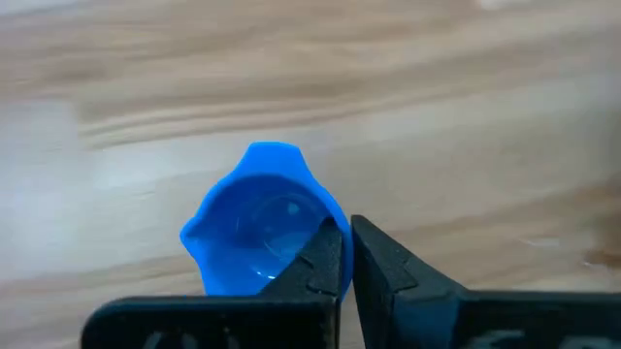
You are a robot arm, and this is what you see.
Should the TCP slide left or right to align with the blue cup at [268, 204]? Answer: left
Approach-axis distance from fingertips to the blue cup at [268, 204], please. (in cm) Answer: 1.2
